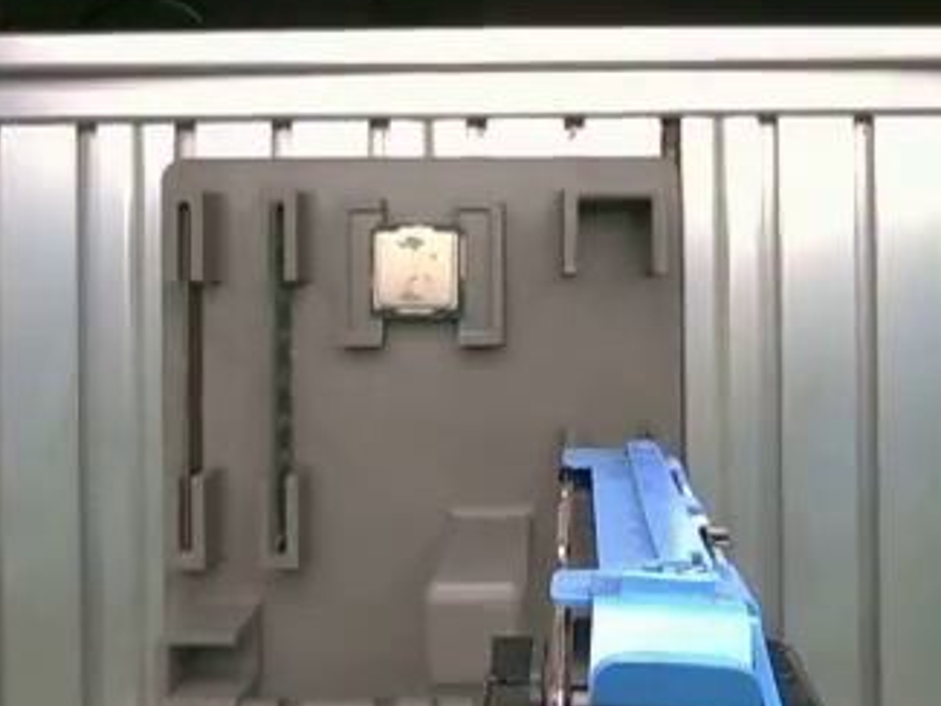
Range to the disk, in cm? Answer: ~12.7 centimetres
Can you estimate how wide the grey tray actually is, in cm? Answer: ~20.3 centimetres
